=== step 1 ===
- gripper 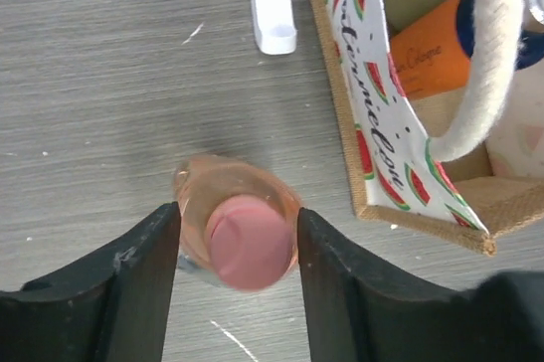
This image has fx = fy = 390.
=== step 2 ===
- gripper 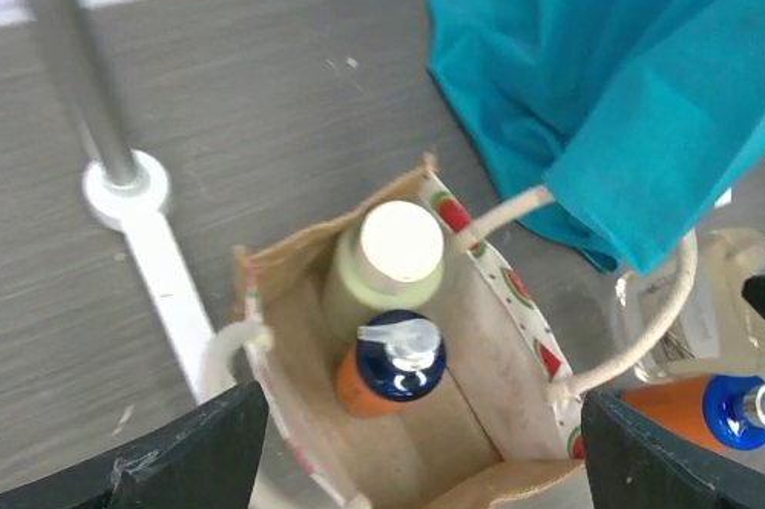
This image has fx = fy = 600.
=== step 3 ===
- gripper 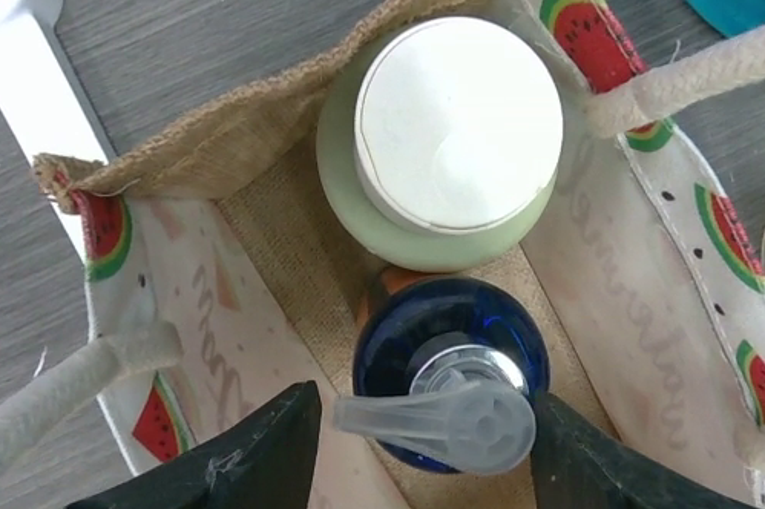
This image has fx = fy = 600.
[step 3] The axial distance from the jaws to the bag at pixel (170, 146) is 1.5 inches.
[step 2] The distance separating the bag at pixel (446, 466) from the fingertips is 13.5 inches.
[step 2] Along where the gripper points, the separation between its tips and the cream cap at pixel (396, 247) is 6.7 inches.
